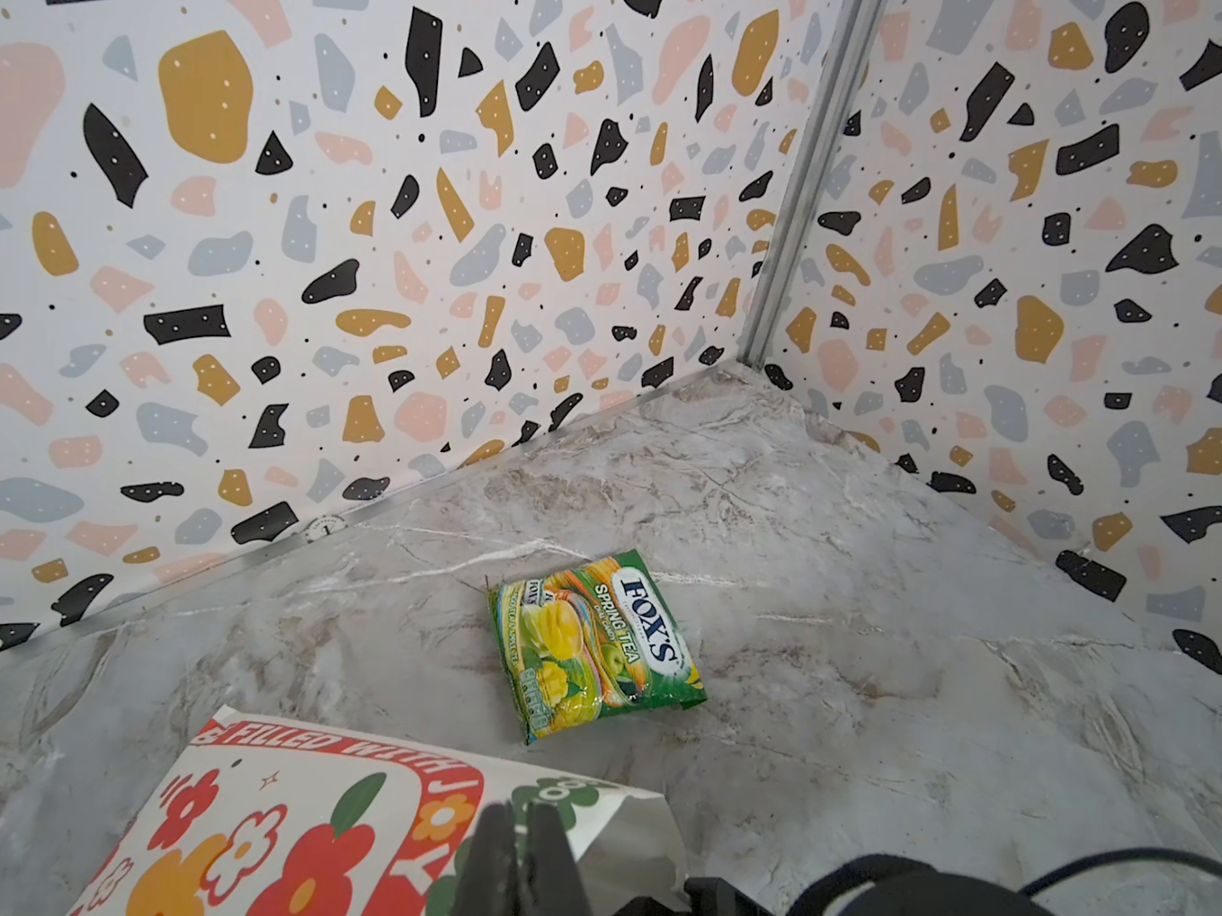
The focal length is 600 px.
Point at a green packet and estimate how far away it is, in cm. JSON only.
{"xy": [590, 641], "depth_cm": 46.3}
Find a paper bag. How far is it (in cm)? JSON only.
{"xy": [272, 892], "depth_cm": 17.1}
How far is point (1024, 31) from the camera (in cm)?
53.3
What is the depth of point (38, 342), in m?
0.387
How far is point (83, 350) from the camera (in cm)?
40.4
